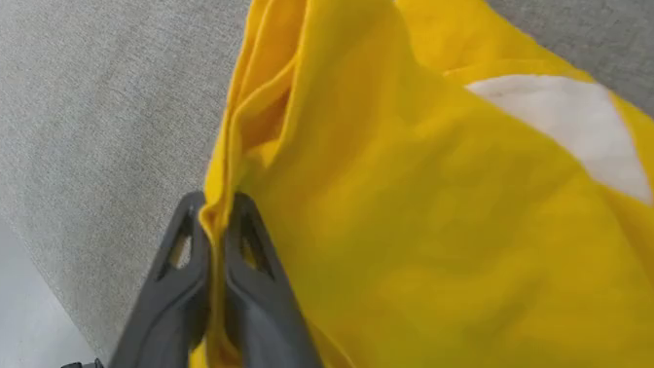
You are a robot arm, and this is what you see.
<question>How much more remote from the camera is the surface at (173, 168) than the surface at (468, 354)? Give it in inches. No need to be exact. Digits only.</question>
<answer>4</answer>
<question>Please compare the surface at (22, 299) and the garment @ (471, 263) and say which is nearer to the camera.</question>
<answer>garment @ (471, 263)</answer>
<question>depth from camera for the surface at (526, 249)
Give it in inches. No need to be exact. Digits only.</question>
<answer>5</answer>
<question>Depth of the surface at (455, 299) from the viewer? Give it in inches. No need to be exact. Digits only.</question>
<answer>5</answer>
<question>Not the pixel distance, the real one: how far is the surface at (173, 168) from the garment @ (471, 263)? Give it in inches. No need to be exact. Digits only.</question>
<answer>6</answer>
